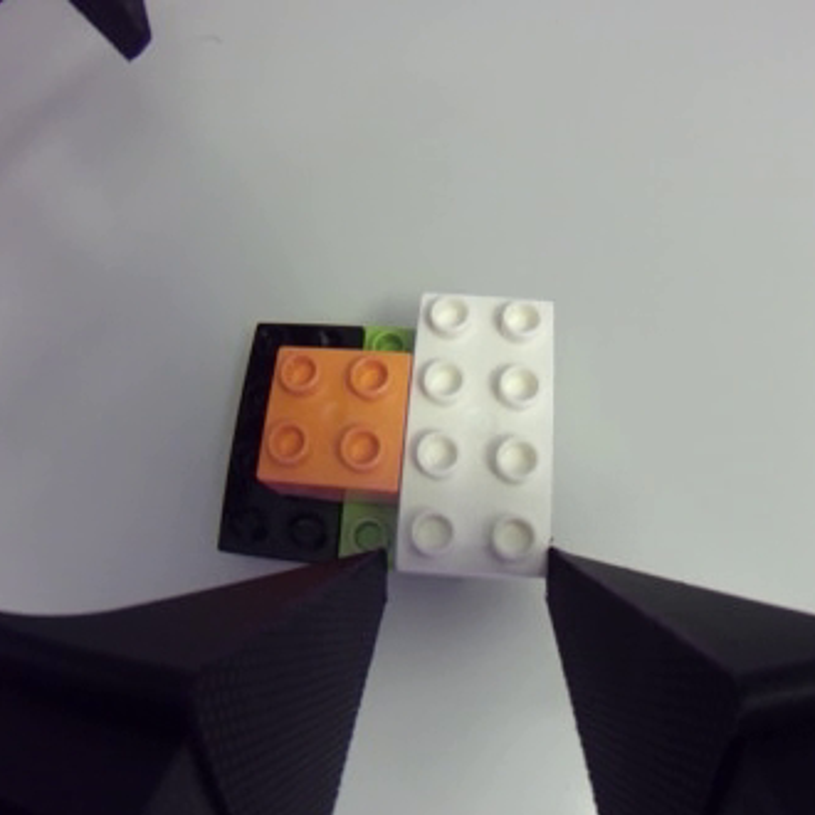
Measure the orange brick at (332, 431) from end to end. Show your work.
Actual span ≈ 3.3 cm
Endpoints: (325, 498), (342, 348)
Span in the image = √((342 − 325)² + (498 − 348)²) = 151 px
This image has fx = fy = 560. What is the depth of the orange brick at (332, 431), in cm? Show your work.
Depth = focal length × actual span / span in the image = 560 × 3.3 / 151 = 12.2 cm
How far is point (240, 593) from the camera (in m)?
0.065
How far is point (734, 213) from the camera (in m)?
0.188
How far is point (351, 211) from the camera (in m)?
0.182
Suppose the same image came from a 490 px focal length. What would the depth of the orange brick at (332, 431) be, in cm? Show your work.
Depth = focal length × actual span / span in the image = 490 × 3.3 / 151 = 10.7 cm
